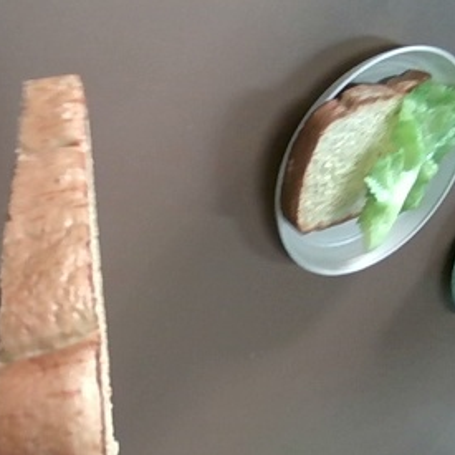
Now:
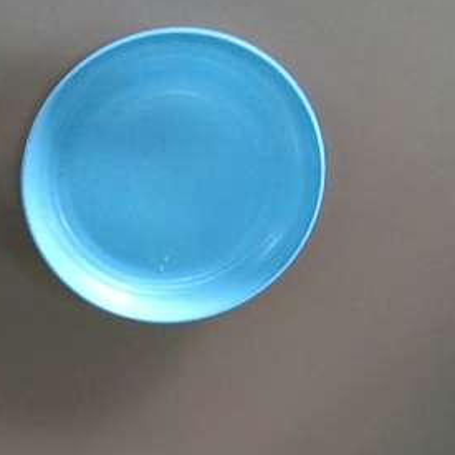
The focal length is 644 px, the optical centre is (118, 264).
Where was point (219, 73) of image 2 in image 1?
out of view
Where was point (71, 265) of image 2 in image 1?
out of view
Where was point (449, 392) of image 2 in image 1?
[143, 312]
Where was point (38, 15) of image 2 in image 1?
out of view
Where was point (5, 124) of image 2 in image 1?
out of view
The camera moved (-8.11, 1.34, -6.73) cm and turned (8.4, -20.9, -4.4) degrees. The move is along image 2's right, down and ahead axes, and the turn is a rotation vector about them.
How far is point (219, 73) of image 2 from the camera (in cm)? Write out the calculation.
Same point in image 1: out of view, so can't triangulate
Estimated depth ≈ 40.9 cm
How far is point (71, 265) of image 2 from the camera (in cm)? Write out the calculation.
Same point in image 1: out of view, so can't triangulate
Estimated depth ≈ 44.4 cm
